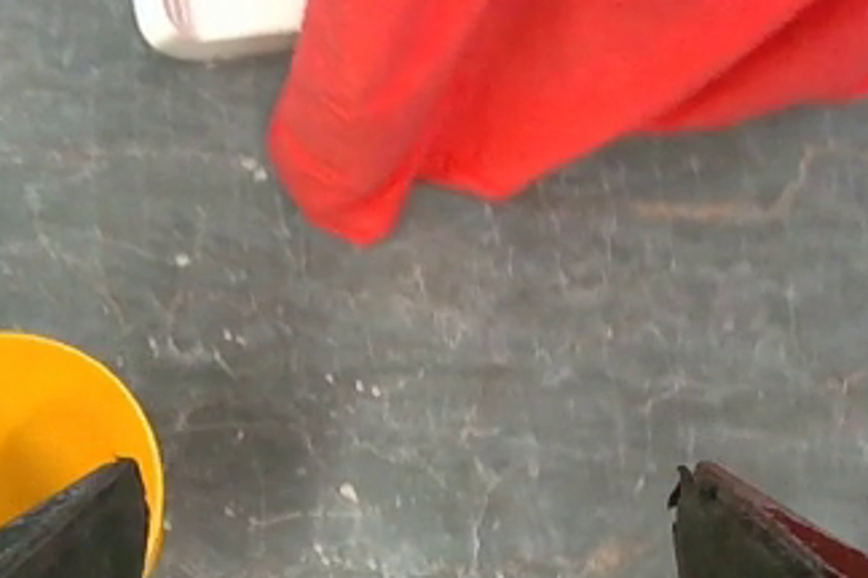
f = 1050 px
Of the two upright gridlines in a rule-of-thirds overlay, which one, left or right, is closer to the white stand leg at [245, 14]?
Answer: left
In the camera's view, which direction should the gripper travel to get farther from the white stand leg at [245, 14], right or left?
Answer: right
